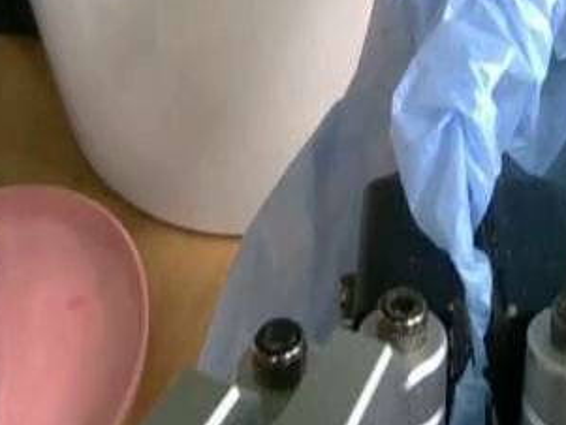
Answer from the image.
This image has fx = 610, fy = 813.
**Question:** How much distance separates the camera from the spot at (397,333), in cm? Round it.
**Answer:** 9 cm.

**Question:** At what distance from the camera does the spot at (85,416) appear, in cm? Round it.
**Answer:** 47 cm.

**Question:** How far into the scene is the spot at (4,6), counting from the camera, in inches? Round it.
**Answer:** 25 in.

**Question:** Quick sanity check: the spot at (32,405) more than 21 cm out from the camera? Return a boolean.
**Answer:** True

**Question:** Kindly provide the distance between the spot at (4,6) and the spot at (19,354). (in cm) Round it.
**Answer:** 28 cm.

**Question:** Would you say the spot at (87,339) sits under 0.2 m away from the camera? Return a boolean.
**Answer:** False

